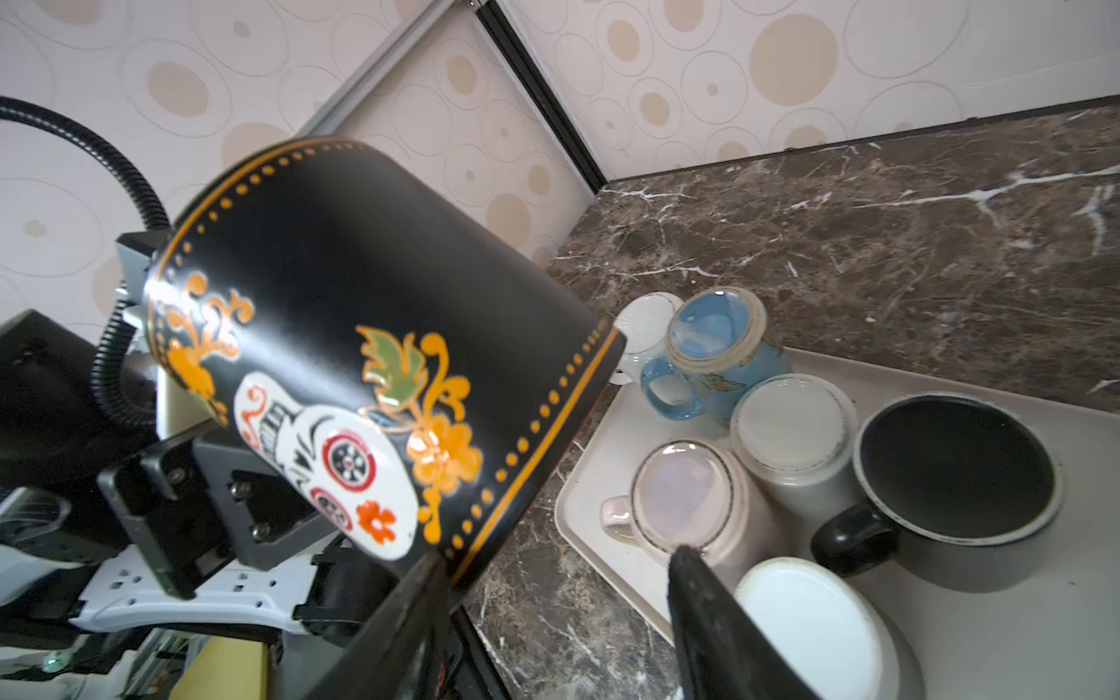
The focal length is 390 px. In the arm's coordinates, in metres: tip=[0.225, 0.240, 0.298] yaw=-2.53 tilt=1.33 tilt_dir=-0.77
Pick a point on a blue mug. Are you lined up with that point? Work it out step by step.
Blue mug: pixel (725, 351)
Spot straight below the gripper: (815, 696)
Offset right in the image ≈ 0.040 m (measured in the arm's xy plane; from this camera angle, the point appears left of the landing spot)
Offset up in the image ≈ 0.182 m
Image right, in the arm's axes = (cos(yaw), sin(yaw)) = (cos(-2.53), sin(-2.53)) = (-0.819, -0.574)
Image up, in the arm's axes = (-sin(yaw), cos(yaw)) = (0.574, -0.819)
Move = offset right × image right + offset up × image up = 0.040 × (-0.819, -0.574) + 0.182 × (0.574, -0.819) = (0.072, -0.172) m
Goal = tip + move = (0.225, 0.240) + (0.072, -0.172) = (0.297, 0.068) m
Distance to move = √(0.072² + (-0.172)²) = 0.186 m
Lined up (within 0.02 m)? 0.186 ≥ 0.02, so no
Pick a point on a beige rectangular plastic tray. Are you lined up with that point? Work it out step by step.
Beige rectangular plastic tray: pixel (1021, 643)
Spot straight below the gripper: (815, 696)
Offset right in the image ≈ 0.115 m
Offset up in the image ≈ 0.014 m
Image right, in the arm's axes = (cos(yaw), sin(yaw)) = (cos(-2.53), sin(-2.53)) = (-0.819, -0.574)
Image up, in the arm's axes = (-sin(yaw), cos(yaw)) = (0.574, -0.819)
Move = offset right × image right + offset up × image up = 0.115 × (-0.819, -0.574) + 0.014 × (0.574, -0.819) = (-0.086, -0.077) m
Goal = tip + move = (0.225, 0.240) + (-0.086, -0.077) = (0.139, 0.163) m
Distance to move = √((-0.086)² + (-0.077)²) = 0.115 m
Lined up (within 0.02 m)? 0.115 ≥ 0.02, so no
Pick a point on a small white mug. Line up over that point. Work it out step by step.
Small white mug: pixel (694, 501)
Spot straight below the gripper: (815, 696)
Offset right in the image ≈ -0.012 m
Offset up in the image ≈ 0.084 m
Image right, in the arm's axes = (cos(yaw), sin(yaw)) = (cos(-2.53), sin(-2.53)) = (-0.819, -0.574)
Image up, in the arm's axes = (-sin(yaw), cos(yaw)) = (0.574, -0.819)
Move = offset right × image right + offset up × image up = -0.012 × (-0.819, -0.574) + 0.084 × (0.574, -0.819) = (0.058, -0.062) m
Goal = tip + move = (0.225, 0.240) + (0.058, -0.062) = (0.283, 0.178) m
Distance to move = √(0.058² + (-0.062)²) = 0.085 m
Already lined up (within 0.02 m)? 0.085 ≥ 0.02, so no
